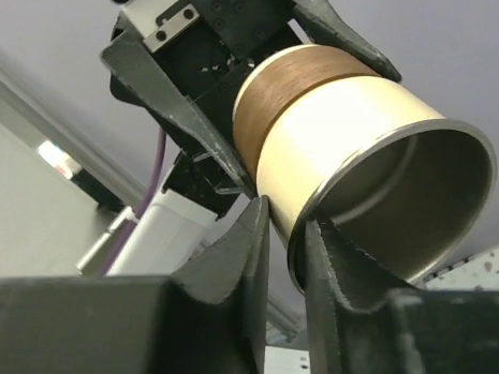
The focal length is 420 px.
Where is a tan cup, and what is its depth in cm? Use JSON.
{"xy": [354, 149], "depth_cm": 12.2}
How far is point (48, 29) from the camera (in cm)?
60.2
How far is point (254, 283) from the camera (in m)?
0.08
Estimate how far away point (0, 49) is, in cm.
62.6
